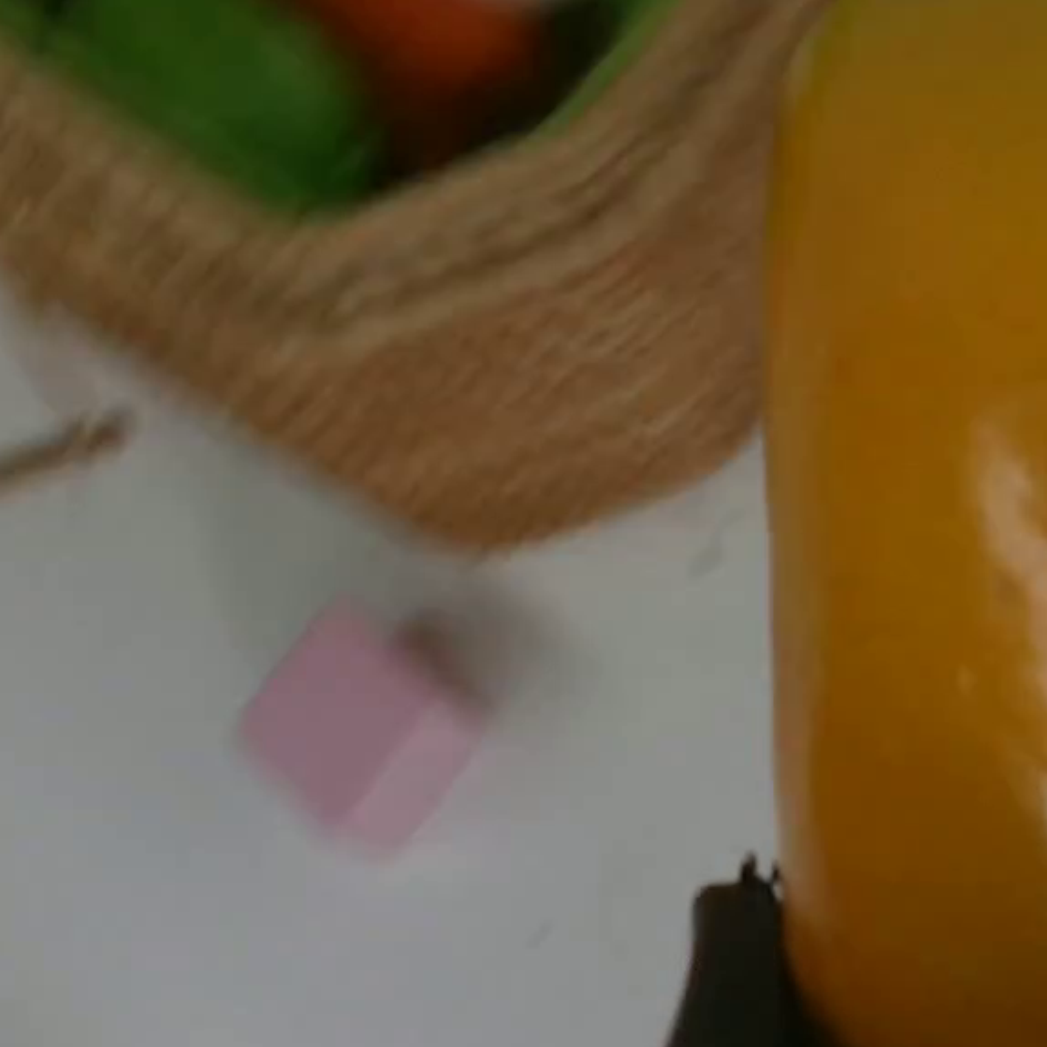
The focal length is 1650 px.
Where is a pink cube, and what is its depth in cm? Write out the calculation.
Position in the image: (358, 725)
Edge pixels: (279, 668), (440, 799)
Size in the image = √((440 - 279)² + (799 - 668)²) = 208 px
Actual size ≈ 4.7 cm
Distance from the camera = focal length · actual size / size in the image = 1650 · 4.7 / 208 = 37.3 cm
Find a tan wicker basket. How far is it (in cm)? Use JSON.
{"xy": [478, 342], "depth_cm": 29.2}
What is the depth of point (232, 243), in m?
0.281
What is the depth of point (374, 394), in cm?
30.8
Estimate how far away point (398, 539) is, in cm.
39.0
